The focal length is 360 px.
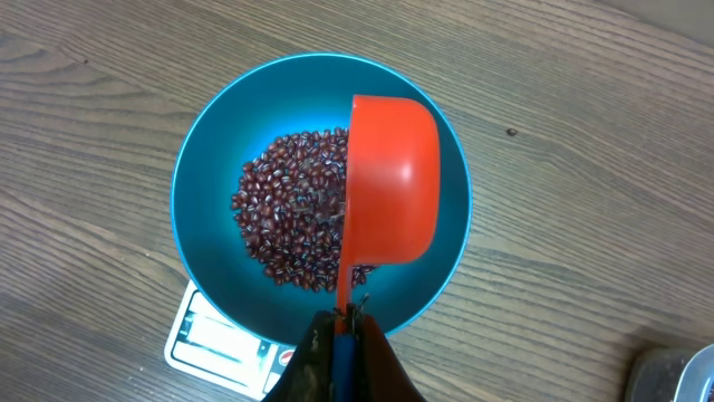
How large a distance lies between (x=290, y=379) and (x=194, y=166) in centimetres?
17.7

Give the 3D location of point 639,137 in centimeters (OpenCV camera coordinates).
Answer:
(25.9, -5.6, 32.5)

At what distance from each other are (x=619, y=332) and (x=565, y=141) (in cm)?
16.8

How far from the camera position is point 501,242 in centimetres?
30.6

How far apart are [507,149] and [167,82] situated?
0.987ft

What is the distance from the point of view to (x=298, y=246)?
252mm

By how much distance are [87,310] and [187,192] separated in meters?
0.165

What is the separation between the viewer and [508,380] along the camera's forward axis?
29.1cm

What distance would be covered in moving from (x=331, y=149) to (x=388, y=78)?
71mm

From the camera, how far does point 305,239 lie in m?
0.253

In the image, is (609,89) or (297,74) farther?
(609,89)

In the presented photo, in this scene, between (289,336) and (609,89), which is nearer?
(289,336)

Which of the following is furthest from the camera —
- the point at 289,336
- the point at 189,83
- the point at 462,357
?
the point at 189,83

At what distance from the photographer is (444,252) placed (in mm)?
212

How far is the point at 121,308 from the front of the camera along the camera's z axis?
11.16 inches

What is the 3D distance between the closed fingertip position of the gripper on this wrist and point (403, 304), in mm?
122

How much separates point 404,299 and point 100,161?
270 millimetres

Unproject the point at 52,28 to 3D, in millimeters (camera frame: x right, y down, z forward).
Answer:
(-262, -148, 312)

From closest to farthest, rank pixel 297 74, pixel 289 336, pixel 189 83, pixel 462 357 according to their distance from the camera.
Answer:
pixel 289 336 < pixel 297 74 < pixel 462 357 < pixel 189 83

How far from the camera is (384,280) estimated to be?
0.809 ft

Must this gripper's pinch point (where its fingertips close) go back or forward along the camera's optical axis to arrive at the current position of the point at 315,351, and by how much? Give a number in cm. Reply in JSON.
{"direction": "back", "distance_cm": 2.4}

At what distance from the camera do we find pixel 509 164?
1.035 feet

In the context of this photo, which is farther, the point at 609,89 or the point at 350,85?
the point at 609,89

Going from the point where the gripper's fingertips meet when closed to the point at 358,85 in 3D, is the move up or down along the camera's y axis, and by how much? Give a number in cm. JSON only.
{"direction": "up", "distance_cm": 10.7}

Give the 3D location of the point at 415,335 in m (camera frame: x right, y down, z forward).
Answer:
(0.050, 0.110, 0.292)

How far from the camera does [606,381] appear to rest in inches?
11.58

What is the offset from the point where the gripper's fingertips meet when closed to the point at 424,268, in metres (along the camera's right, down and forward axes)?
(0.043, 0.008, 0.127)
